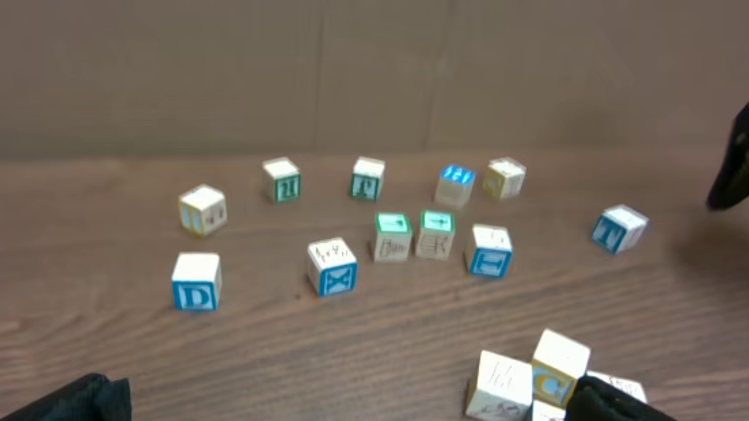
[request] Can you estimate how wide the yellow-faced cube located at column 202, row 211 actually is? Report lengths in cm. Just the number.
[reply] 4.5
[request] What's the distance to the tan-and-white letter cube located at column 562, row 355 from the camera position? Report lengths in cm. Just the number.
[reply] 27.4
